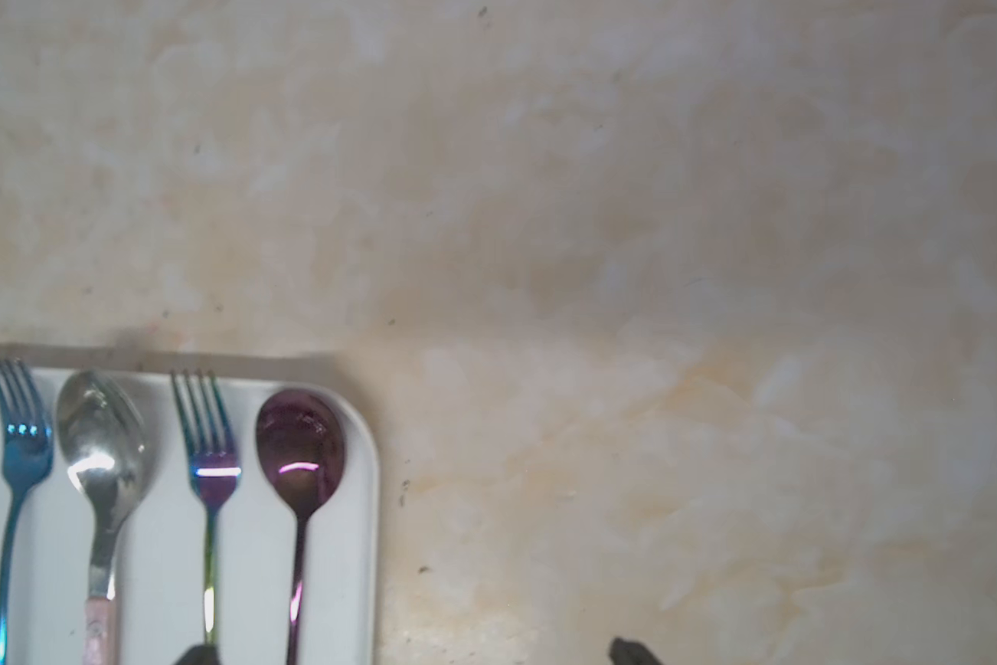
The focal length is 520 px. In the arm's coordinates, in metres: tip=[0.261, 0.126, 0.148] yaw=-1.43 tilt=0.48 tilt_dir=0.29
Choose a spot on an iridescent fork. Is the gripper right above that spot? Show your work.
Iridescent fork: pixel (215, 470)
Going straight down, the gripper lands at: (462, 472)
Error right in the picture ~ -0.106 m
Error up in the picture ~ 0.001 m
Picture right, in the arm's axes = (cos(yaw), sin(yaw)) = (cos(-1.43), sin(-1.43)) = (0.140, -0.990)
Picture up, in the arm's axes = (-sin(yaw), cos(yaw)) = (0.990, 0.140)
Move = error right * picture right + error up * picture up = -0.106 * (0.140, -0.990) + 0.001 * (0.990, 0.140) = (-0.014, 0.105) m
New position = tip + move = (0.261, 0.126) + (-0.014, 0.105) = (0.247, 0.231) m
Distance to move = sqrt((-0.014)**2 + 0.105**2) = 0.106 m
Lined up (within 0.02 m)? 0.106 >= 0.02, so no
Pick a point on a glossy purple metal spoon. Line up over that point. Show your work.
Glossy purple metal spoon: pixel (297, 428)
Going straight down, the gripper lands at: (462, 472)
Error right in the picture ~ -0.066 m
Error up in the picture ~ 0.020 m
Picture right, in the arm's axes = (cos(yaw), sin(yaw)) = (cos(-1.43), sin(-1.43)) = (0.140, -0.990)
Picture up, in the arm's axes = (-sin(yaw), cos(yaw)) = (0.990, 0.140)
Move = error right * picture right + error up * picture up = -0.066 * (0.140, -0.990) + 0.020 * (0.990, 0.140) = (0.011, 0.068) m
New position = tip + move = (0.261, 0.126) + (0.011, 0.068) = (0.272, 0.194) m
Distance to move = sqrt(0.011**2 + 0.068**2) = 0.069 m
Lined up to begin with (within 0.02 m)? 0.069 >= 0.02, so no
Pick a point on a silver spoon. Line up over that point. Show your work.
Silver spoon: pixel (98, 421)
Going straight down, the gripper lands at: (462, 472)
Error right in the picture ~ -0.151 m
Error up in the picture ~ 0.021 m
Picture right, in the arm's axes = (cos(yaw), sin(yaw)) = (cos(-1.43), sin(-1.43)) = (0.140, -0.990)
Picture up, in the arm's axes = (-sin(yaw), cos(yaw)) = (0.990, 0.140)
Move = error right * picture right + error up * picture up = -0.151 * (0.140, -0.990) + 0.021 * (0.990, 0.140) = (0.000, 0.152) m
New position = tip + move = (0.261, 0.126) + (0.000, 0.152) = (0.261, 0.278) m
Distance to move = sqrt(0.000**2 + 0.152**2) = 0.152 m
Lined up to begin with (within 0.02 m)? 0.152 >= 0.02, so no
